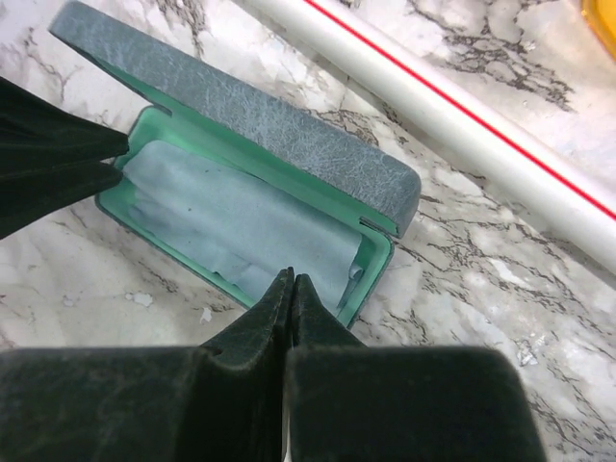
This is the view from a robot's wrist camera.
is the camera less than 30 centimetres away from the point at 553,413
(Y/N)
Y
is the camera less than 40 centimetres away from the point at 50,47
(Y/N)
Y
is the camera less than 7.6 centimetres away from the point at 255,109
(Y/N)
N
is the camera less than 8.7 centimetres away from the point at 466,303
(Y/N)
N
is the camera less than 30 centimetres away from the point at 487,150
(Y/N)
Y
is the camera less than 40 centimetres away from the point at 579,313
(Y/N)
Y
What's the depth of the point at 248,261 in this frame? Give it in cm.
19.7 centimetres
